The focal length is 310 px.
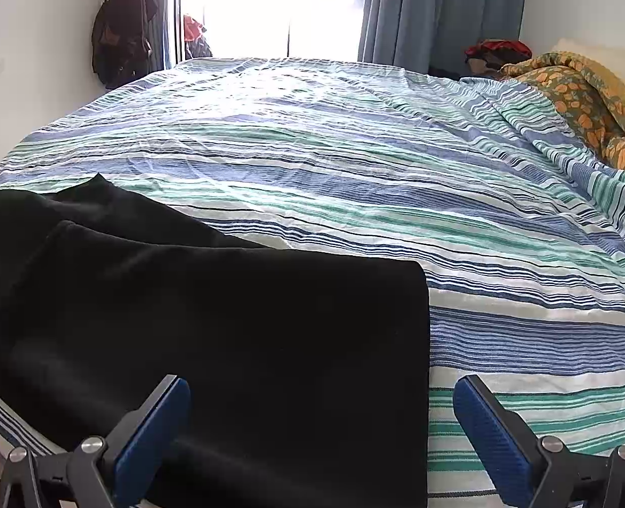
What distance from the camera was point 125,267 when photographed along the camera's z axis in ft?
0.643

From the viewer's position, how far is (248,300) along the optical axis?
184mm

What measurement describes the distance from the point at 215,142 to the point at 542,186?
56.4 centimetres

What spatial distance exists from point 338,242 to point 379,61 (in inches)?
86.11

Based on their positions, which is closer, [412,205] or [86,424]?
[86,424]

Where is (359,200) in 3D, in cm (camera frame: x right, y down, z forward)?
(5.1, -5.9, 33.4)

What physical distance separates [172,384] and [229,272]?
0.334ft

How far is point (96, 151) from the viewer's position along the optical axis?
458mm

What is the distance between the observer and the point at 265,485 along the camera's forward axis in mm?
106

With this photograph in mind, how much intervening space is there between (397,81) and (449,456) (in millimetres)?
1321

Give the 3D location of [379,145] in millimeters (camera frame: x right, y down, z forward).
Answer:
(107, -179, 478)

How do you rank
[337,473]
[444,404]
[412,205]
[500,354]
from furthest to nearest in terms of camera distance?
[412,205], [500,354], [444,404], [337,473]

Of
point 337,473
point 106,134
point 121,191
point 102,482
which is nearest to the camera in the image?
point 102,482

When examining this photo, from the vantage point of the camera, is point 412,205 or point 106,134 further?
point 106,134

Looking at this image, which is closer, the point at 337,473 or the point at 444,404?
the point at 337,473

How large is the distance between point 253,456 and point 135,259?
0.158m

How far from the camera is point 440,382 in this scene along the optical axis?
0.160 metres

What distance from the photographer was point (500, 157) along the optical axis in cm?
53.6

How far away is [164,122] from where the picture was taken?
537mm

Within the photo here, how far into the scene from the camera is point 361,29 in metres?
1.856

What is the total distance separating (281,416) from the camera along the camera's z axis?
0.444 feet

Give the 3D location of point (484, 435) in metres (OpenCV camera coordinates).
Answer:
(0.053, 0.055, 0.073)

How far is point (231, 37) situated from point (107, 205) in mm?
3207
